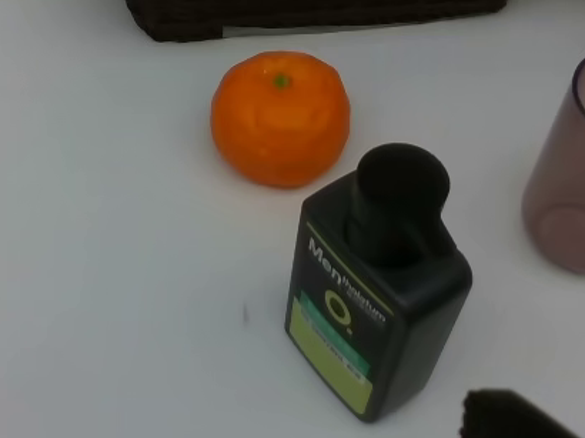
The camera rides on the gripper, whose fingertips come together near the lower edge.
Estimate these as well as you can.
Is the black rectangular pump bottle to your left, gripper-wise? No.
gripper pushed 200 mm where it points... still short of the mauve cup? Yes.
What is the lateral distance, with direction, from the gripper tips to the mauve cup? 171 mm right.
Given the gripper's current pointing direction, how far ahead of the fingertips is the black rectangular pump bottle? Roughly 178 mm.
